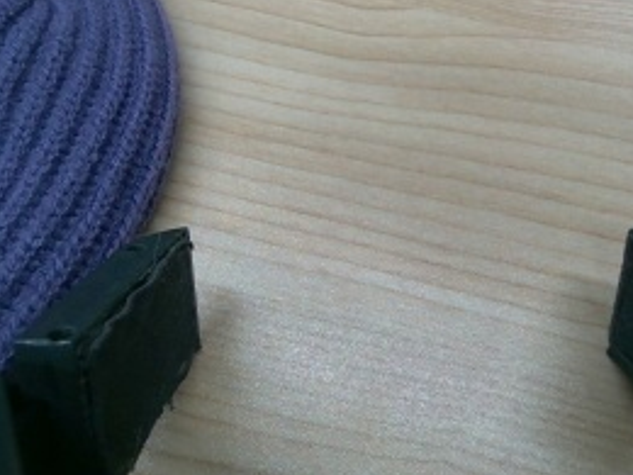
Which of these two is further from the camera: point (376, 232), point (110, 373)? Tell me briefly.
That's point (376, 232).

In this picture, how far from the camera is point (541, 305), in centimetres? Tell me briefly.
Close to 10.3 cm.

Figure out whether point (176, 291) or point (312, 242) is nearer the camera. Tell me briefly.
That's point (176, 291).

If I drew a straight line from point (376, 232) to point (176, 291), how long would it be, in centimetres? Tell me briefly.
I'd say 4.5 cm.

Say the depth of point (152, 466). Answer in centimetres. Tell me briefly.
Estimated at 9.9 cm.

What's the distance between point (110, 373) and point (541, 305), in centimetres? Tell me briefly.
I'd say 7.9 cm.

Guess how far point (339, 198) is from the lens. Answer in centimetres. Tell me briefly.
It's 11.6 cm away.

